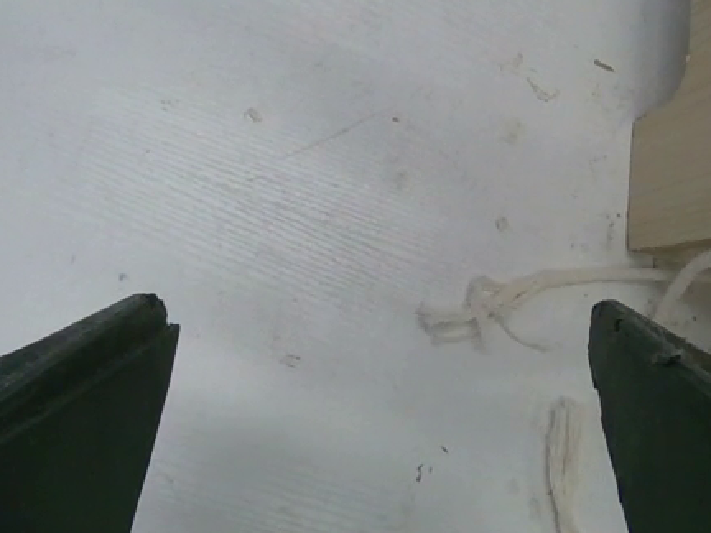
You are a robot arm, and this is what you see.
What is the distance between the camera and the spot at pixel x=346, y=443? Measure in cm. Tell me briefly.
About 34.6 cm from the camera.

What distance separates the spot at pixel x=377, y=227 from the camera? Measure in cm. Tell me briefly.
The depth is 35.6 cm.

how far away is the spot at pixel x=86, y=262 from the camera in this shot
Measure in cm. Tell me briefly.
The camera is 33.4 cm from the spot at pixel x=86, y=262.

Estimate the real-world distance between the spot at pixel x=86, y=262 and the spot at pixel x=377, y=227. Measure in cm. Tell me briefly.
Best guess: 13.7 cm.

Distance from the spot at pixel x=32, y=10 to the spot at pixel x=295, y=114? Measure in cm. Tell me briefly.
Looks like 13.2 cm.

Guess how far the spot at pixel x=32, y=10 is from the lens. Measure in cm. Tell me briefly.
Roughly 33.9 cm from the viewpoint.

